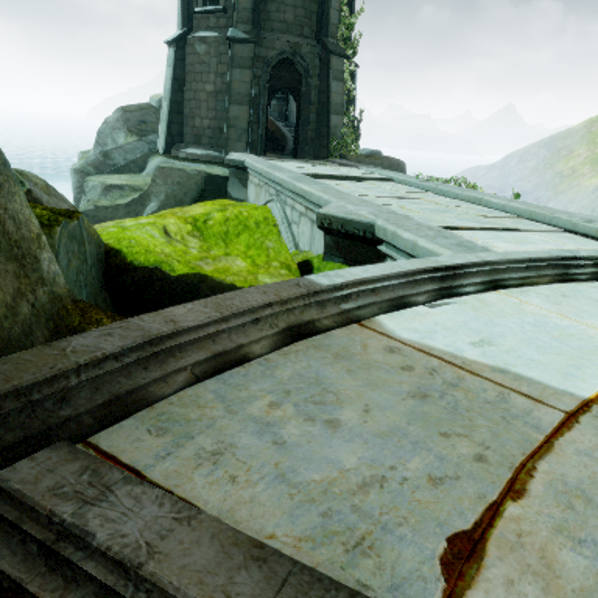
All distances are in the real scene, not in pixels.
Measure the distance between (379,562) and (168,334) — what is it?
131 cm

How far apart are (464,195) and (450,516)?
9.22 meters

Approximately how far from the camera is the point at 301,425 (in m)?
1.96

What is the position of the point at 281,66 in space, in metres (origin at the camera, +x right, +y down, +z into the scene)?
(-0.63, -8.38, 17.26)

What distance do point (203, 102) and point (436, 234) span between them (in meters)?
15.1

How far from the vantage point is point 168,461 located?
1.72 meters

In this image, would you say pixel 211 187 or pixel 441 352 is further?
pixel 211 187

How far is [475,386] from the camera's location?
7.72ft

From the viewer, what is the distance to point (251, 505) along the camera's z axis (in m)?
1.56

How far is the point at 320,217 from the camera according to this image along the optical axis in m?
6.35

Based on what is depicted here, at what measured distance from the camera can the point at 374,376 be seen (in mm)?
2389

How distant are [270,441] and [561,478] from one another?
1031mm

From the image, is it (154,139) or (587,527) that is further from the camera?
(154,139)

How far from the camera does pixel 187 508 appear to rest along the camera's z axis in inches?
58.2

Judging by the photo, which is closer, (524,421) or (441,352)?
(524,421)

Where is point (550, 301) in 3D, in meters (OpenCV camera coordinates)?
(1.91, 0.01, 3.72)

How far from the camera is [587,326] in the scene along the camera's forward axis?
10.7ft

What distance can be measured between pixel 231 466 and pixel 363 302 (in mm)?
1667

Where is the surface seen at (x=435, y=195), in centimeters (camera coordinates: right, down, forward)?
(302, -232, 1074)

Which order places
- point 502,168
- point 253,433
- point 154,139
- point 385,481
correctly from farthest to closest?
point 502,168 > point 154,139 > point 253,433 > point 385,481

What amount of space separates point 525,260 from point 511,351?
1765 millimetres

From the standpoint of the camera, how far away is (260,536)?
1447 mm

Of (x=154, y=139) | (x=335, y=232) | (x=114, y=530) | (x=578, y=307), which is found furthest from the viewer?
(x=154, y=139)
